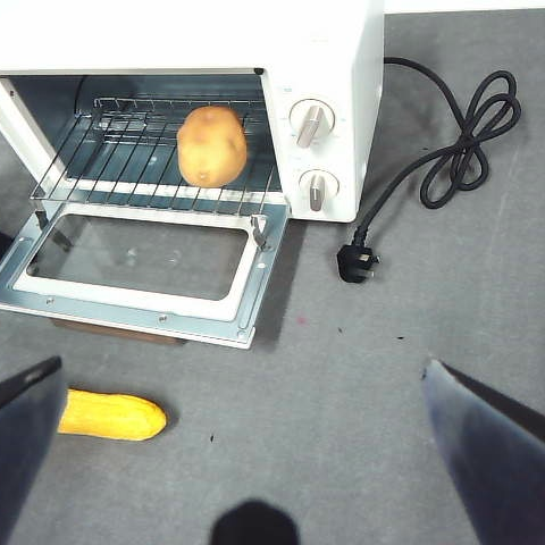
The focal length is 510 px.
Because of the yellow corn cob, which side of the frame is the risky lane, left or right?
Answer:
Left.
Pick the item nearer the photo's right edge: the tan potato or the yellow corn cob?
Answer:
The tan potato.
